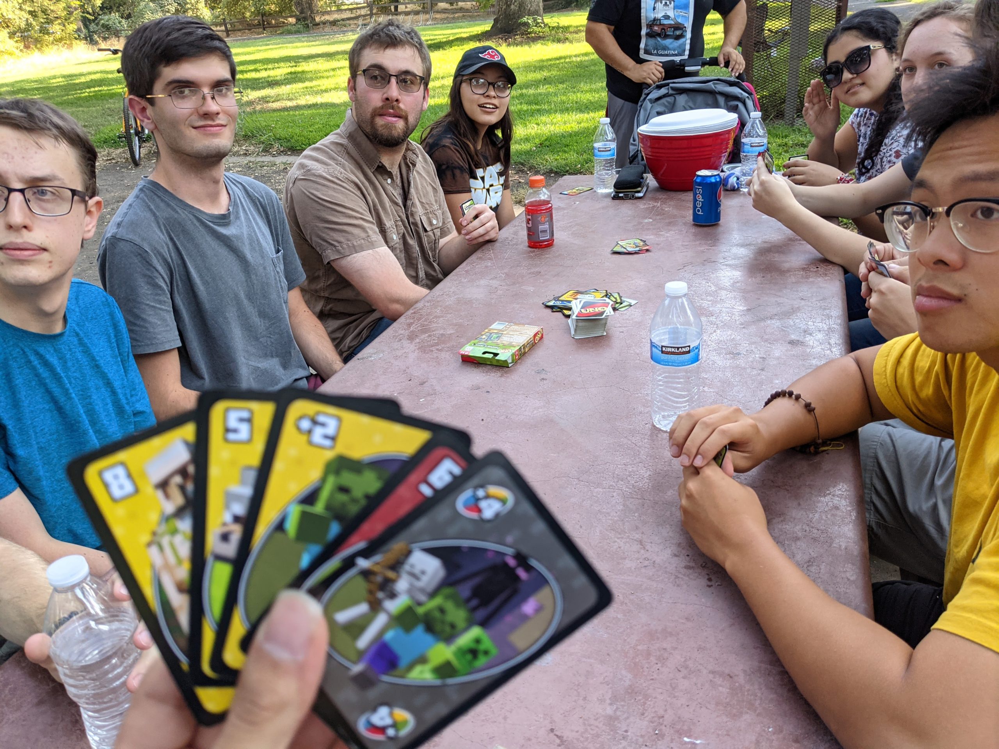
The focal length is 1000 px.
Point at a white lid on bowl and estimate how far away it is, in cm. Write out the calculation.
Location: (690, 122)
Endpoints: (639, 128), (738, 118)
Apparent size = sqrt((738 - 639)**2 + (128 - 118)**2) = 100 px
Real size ~ 25.5 cm
Depth = focal length * real size / apparent size = 1000 * 25.5 / 100 = 255.0 cm
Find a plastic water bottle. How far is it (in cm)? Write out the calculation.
Location: (674, 355)
Endpoints: (667, 428), (678, 281)
Apparent size = sqrt((678 - 667)**2 + (428 - 281)**2) = 147 px
Real size ~ 22.9 cm
Depth = focal length * real size / apparent size = 1000 * 22.9 / 147 = 155.8 cm
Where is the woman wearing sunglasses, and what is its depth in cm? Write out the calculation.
Location: (860, 92)
Endpoints: (834, 182), (878, 8)
Apparent size = sqrt((878 - 834)**2 + (182 - 8)**2) = 179 px
Real size ~ 45.6 cm
Depth = focal length * real size / apparent size = 1000 * 45.6 / 179 = 254.7 cm
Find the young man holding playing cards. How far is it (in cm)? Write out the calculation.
Location: (203, 238)
Endpoints: (161, 19), (233, 384)
Apparent size = sqrt((233 - 161)**2 + (384 - 19)**2) = 372 px
Real size ~ 70.7 cm
Depth = focal length * real size / apparent size = 1000 * 70.7 / 372 = 190.1 cm
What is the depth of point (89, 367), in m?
1.547
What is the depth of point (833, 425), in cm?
144.5
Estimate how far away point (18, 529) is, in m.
1.407
